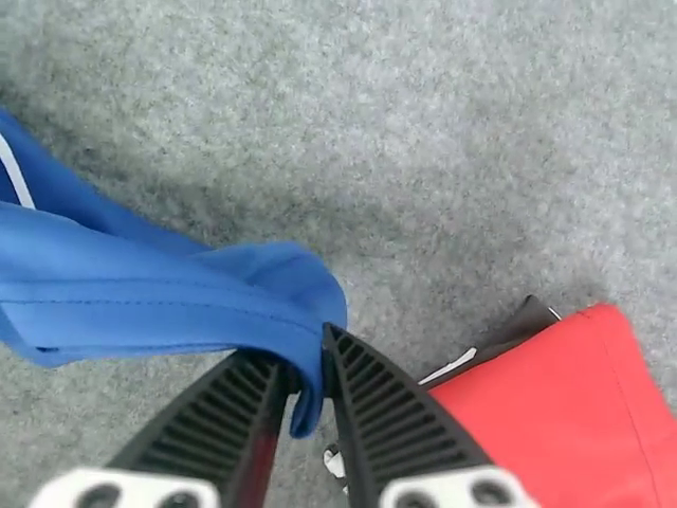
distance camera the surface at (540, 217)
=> 32.1 cm, roughly.
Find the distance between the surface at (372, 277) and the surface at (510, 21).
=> It comes to 18.8 cm.
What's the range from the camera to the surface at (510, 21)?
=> Approximately 31.1 cm.
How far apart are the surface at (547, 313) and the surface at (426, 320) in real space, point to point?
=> That's roughly 7.7 cm.
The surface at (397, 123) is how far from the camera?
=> Looks like 29.4 cm.
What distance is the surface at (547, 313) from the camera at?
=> Approximately 30.5 cm.
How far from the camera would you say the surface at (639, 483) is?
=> 27.1 cm or so.
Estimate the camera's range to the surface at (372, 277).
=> About 29.2 cm from the camera.
